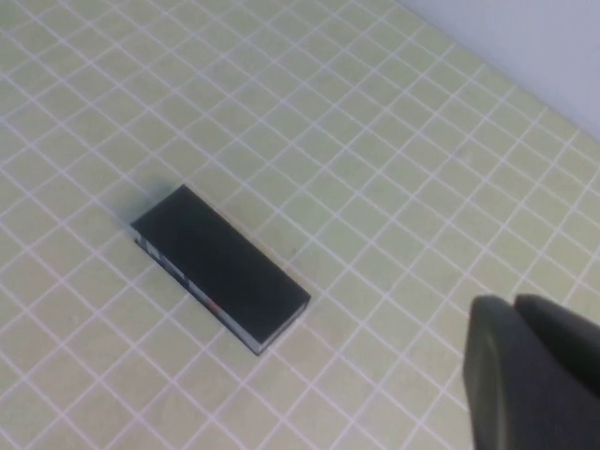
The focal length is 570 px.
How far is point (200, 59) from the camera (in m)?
0.702
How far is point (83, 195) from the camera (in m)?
0.597
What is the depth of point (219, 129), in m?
0.656
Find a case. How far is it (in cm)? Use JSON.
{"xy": [220, 266], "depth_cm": 52.9}
